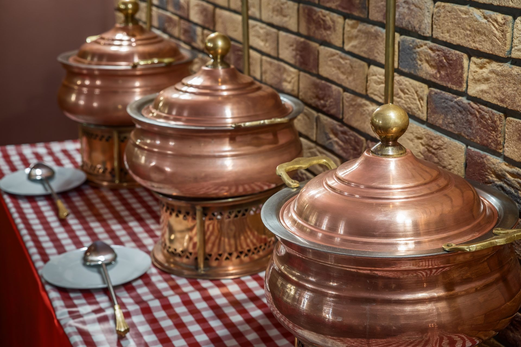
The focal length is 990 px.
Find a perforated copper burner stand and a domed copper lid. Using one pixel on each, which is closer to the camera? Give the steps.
Perforated copper burner stand: pixel (213, 236), depth ≈ 197.2 cm
Domed copper lid: pixel (388, 200), depth ≈ 145.8 cm
Depths: 145.8 < 197.2
Answer: domed copper lid
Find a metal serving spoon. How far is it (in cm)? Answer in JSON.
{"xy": [103, 258], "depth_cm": 199.7}
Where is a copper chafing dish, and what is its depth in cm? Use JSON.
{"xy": [212, 166], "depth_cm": 187.6}
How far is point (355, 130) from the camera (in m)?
2.059
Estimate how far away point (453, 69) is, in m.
1.737
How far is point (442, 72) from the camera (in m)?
1.764
